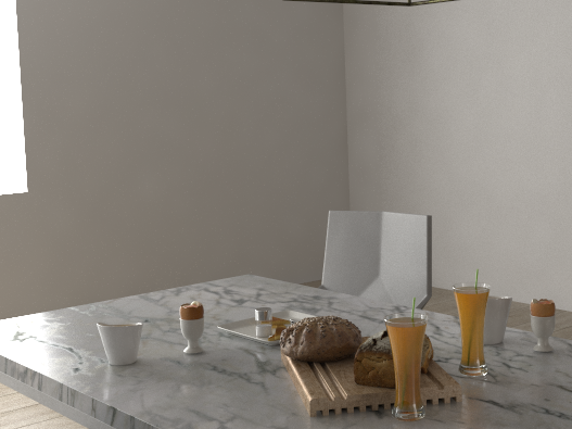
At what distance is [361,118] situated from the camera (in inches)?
224

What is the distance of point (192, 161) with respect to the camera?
5.14m

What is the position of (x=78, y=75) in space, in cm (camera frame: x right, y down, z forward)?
(-100, -67, 471)

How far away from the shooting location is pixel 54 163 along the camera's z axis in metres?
4.67

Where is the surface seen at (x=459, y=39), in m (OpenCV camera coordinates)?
(0.92, -0.92, 5.01)

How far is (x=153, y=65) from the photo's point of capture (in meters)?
4.95

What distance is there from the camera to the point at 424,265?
2801 millimetres

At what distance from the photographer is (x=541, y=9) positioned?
4571 mm

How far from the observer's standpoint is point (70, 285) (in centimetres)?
477

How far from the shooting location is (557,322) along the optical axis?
4452 millimetres

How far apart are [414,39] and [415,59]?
0.11 metres

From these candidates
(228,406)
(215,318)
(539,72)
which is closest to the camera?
(228,406)

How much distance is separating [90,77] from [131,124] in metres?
0.32

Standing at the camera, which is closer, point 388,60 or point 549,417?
point 549,417

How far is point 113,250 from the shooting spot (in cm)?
490

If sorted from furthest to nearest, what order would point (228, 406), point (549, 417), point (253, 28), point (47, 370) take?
1. point (253, 28)
2. point (47, 370)
3. point (228, 406)
4. point (549, 417)

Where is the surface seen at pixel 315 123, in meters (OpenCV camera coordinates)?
(0.17, -0.54, 5.63)

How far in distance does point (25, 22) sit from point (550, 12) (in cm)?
248

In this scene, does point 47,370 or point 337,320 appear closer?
point 337,320

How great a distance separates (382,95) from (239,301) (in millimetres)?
3224

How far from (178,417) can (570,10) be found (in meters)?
3.45

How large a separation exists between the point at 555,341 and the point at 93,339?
1.00 metres

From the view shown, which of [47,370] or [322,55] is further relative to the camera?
[322,55]
